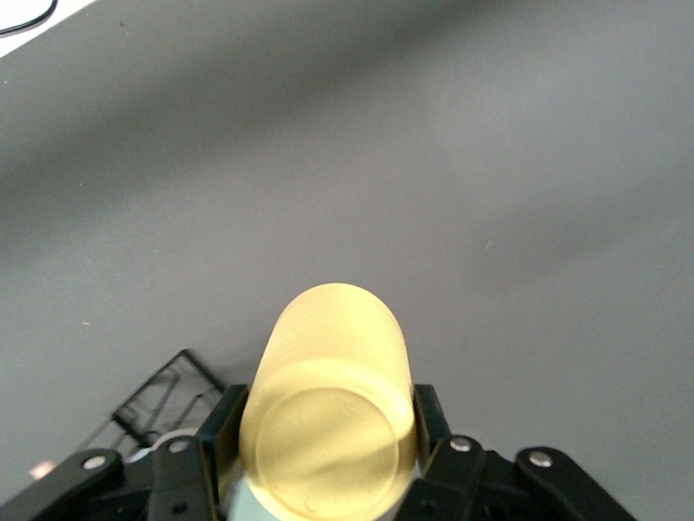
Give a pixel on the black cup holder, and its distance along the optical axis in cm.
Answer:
(164,396), 52.9 cm

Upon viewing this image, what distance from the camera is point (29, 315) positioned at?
0.51m

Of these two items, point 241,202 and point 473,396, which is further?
point 473,396

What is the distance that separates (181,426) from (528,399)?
1.454 ft

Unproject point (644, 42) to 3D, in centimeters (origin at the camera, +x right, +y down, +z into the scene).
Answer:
(31.5, -23.4, 44.4)

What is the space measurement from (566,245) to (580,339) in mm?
119

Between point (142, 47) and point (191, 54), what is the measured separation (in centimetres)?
5.3

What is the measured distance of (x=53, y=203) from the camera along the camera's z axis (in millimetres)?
484

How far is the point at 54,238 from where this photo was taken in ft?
1.61

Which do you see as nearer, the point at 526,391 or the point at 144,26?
the point at 144,26

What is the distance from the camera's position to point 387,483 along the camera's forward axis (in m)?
0.14

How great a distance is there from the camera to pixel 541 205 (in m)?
0.48

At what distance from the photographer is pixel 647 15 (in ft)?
1.44

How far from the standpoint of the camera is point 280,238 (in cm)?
48.9

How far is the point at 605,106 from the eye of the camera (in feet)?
1.50

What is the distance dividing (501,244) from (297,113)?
10.86 inches

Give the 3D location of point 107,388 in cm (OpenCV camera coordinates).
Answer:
(-30.7, 16.0, 52.8)

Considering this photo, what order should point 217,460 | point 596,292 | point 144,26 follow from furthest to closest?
point 596,292, point 144,26, point 217,460
